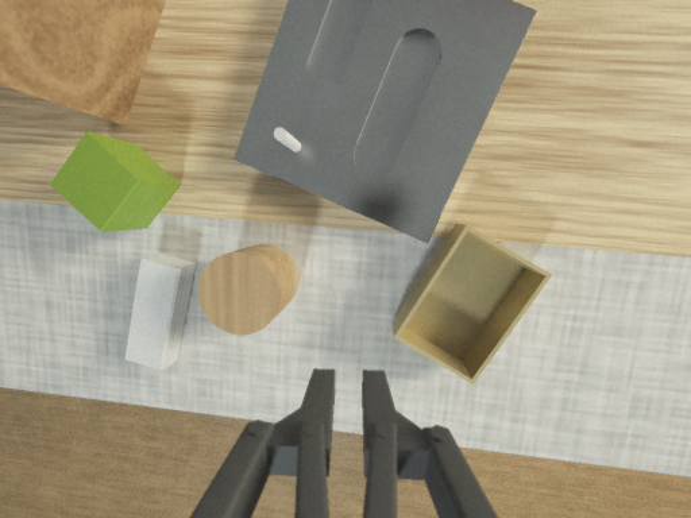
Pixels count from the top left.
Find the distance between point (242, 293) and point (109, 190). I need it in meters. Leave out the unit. 0.082
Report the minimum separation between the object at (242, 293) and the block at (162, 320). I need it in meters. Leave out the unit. 0.022
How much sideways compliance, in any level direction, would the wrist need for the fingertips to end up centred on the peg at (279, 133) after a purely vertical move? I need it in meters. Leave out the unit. 0.100
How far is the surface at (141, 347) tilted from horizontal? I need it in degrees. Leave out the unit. 0
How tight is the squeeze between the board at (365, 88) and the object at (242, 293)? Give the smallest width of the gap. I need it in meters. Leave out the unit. 0.037
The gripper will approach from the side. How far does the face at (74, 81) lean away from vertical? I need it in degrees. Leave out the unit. 0
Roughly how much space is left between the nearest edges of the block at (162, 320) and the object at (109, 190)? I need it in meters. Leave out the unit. 0.015
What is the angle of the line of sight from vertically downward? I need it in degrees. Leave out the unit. 10
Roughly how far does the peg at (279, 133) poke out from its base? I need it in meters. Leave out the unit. 0.029
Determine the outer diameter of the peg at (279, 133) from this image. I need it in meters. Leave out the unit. 0.005
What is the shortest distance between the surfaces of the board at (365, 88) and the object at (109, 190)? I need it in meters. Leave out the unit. 0.040
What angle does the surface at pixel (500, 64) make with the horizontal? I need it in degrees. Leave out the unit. 0
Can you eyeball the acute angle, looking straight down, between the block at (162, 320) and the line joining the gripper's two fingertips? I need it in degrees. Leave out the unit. 76
